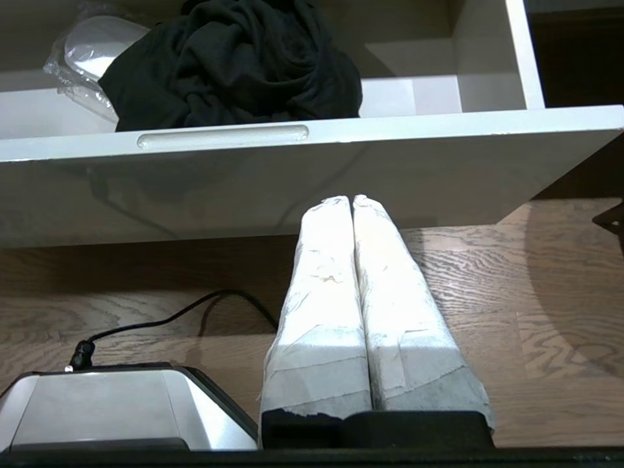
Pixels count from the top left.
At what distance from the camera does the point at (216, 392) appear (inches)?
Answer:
22.8
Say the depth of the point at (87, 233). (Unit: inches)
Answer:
18.4
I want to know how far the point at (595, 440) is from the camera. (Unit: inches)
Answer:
29.7
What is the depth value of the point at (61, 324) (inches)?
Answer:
33.3
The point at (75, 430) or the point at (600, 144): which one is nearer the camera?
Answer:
point at (600, 144)
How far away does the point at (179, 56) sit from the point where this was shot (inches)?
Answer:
16.7
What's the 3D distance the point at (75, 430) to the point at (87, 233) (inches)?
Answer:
11.4
